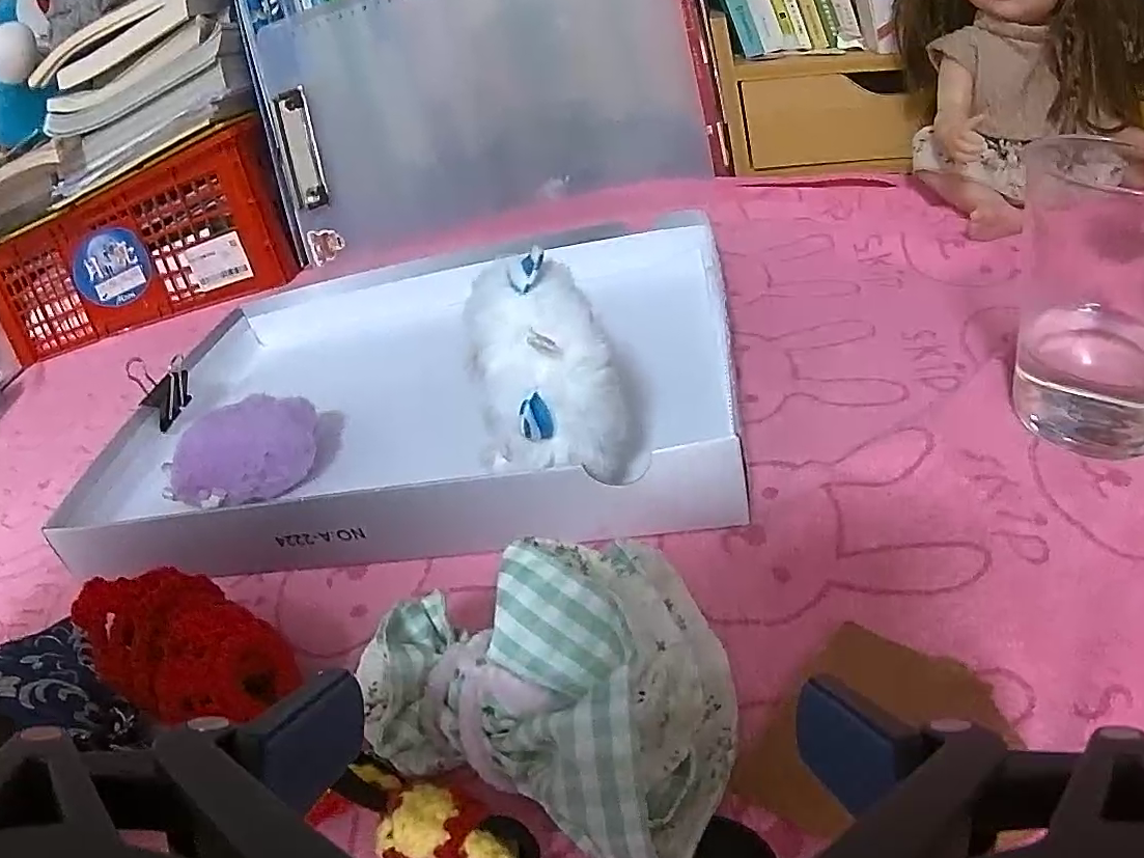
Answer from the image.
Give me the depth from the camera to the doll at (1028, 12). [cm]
The camera is 35.8 cm from the doll at (1028, 12).
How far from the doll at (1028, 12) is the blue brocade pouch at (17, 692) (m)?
About 0.611 m, straight-line.
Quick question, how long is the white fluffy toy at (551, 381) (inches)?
around 2.8 in
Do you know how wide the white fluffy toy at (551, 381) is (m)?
roughly 0.044 m
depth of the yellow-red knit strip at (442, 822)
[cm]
About 16.0 cm from the camera.
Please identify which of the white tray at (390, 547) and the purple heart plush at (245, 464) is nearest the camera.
The white tray, it seems.
